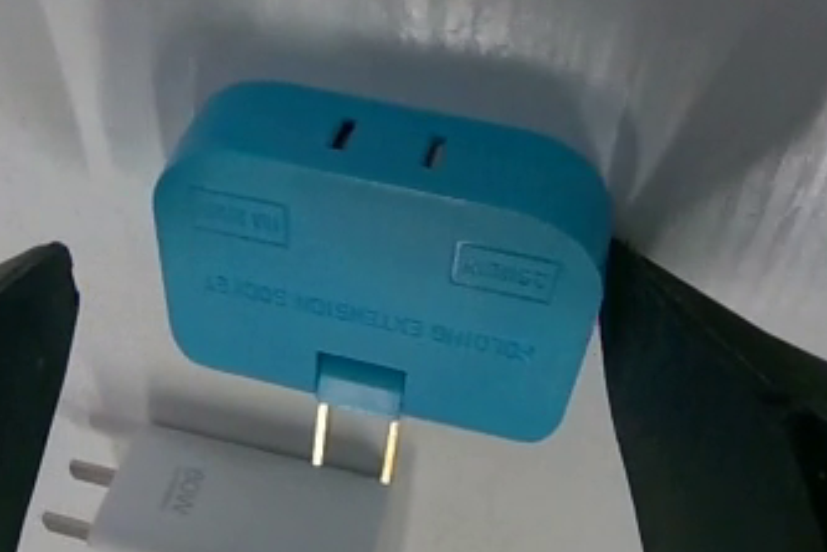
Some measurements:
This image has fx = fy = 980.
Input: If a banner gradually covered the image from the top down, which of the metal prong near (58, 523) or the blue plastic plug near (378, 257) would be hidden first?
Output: the blue plastic plug
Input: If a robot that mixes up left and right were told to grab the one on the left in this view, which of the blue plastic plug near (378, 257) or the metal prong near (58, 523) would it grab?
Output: the blue plastic plug
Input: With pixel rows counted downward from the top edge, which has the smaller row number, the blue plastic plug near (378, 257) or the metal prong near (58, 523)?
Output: the blue plastic plug
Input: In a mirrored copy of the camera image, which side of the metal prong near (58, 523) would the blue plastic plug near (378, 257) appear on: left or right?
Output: left
